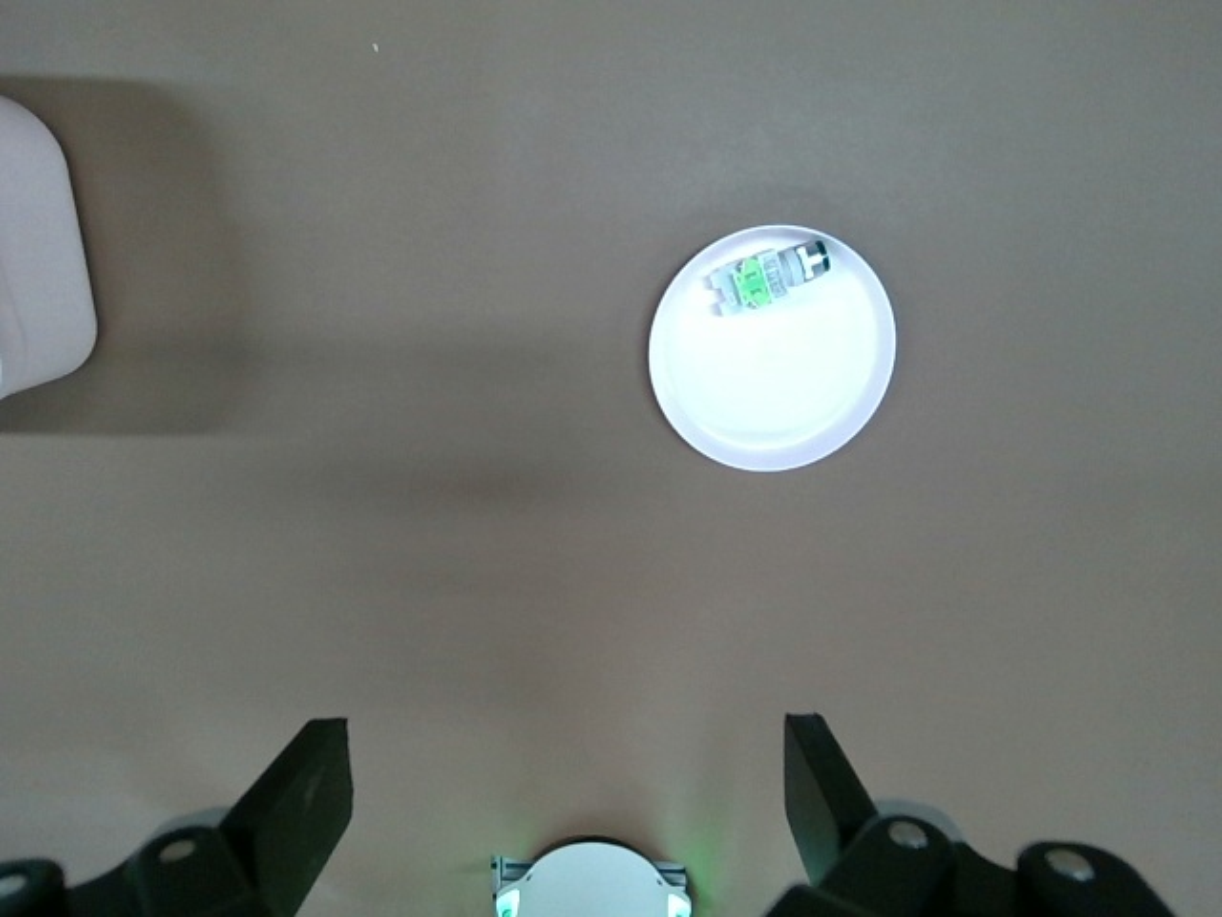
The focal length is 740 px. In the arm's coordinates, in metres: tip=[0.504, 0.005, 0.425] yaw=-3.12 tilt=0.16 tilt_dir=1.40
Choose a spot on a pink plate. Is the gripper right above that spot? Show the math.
Pink plate: pixel (772, 394)
Where the gripper would land: (612, 387)
Offset right in the image ~ 0.124 m
Offset up in the image ~ -0.006 m
Image right, in the arm's axes = (cos(yaw), sin(yaw)) = (cos(-3.12), sin(-3.12)) = (-1.000, -0.022)
Image up, in the arm's axes = (-sin(yaw), cos(yaw)) = (0.022, -1.000)
Move = offset right * image right + offset up * image up = 0.124 * (-1.000, -0.022) + (-0.006) * (0.022, -1.000) = (-0.124, 0.003) m
Goal = tip + move = (0.504, 0.005) + (-0.124, 0.003) = (0.380, 0.008) m
Distance to move = sqrt((-0.124)**2 + 0.003**2) = 0.124 m
Lined up (within 0.02 m)? 0.124 >= 0.02, so no
